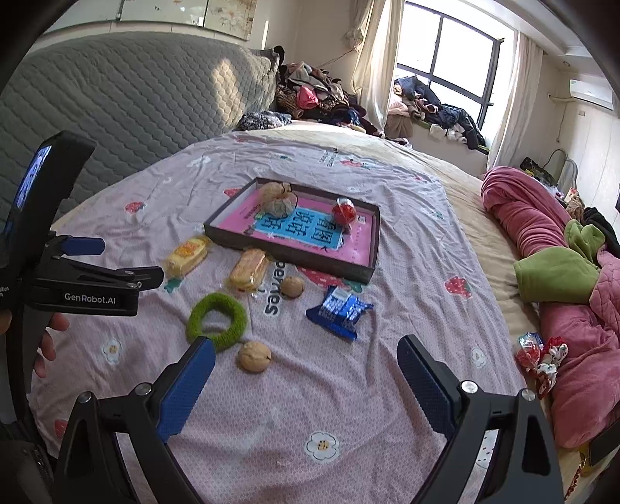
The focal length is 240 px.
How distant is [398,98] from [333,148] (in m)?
2.06

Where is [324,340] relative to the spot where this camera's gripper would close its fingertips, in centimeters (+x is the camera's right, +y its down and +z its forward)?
(1.8, 4.7, 14.8)

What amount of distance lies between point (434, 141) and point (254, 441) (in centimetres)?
305.5

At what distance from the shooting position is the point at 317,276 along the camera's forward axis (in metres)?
0.37

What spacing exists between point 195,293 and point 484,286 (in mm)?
547

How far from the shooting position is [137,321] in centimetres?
25.0

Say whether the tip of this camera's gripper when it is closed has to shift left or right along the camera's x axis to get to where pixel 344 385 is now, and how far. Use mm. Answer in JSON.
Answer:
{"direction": "right", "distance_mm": 39}

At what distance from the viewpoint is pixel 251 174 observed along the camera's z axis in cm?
61.1

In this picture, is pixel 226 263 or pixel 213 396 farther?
pixel 226 263

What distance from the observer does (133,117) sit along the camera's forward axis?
517 mm

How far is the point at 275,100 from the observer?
148.7 cm

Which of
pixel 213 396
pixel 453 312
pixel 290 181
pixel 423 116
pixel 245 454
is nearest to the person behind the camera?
pixel 245 454

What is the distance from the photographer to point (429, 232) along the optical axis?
1.673 ft

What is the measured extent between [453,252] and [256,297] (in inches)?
17.72

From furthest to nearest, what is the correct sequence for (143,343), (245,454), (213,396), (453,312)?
(453,312) > (143,343) > (213,396) > (245,454)

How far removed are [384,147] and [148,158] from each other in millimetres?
1230

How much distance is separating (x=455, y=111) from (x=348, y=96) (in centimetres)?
134.0

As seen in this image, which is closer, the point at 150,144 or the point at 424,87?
the point at 150,144

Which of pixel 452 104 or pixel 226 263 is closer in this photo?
pixel 226 263

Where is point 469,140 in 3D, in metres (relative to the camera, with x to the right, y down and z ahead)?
(1.913, -1.551, 2.014)

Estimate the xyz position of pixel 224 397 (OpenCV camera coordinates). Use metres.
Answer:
(-0.083, 0.127, 0.205)

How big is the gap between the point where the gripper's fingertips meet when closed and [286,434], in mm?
136

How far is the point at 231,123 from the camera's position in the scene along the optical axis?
1084 mm

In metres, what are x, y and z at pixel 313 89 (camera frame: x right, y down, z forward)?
(0.048, -1.487, 1.537)

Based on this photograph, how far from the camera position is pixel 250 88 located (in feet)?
3.67

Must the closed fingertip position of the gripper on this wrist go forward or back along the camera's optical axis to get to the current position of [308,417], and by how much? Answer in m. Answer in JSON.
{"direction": "forward", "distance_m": 0.076}

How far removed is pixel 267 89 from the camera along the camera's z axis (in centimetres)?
130.1
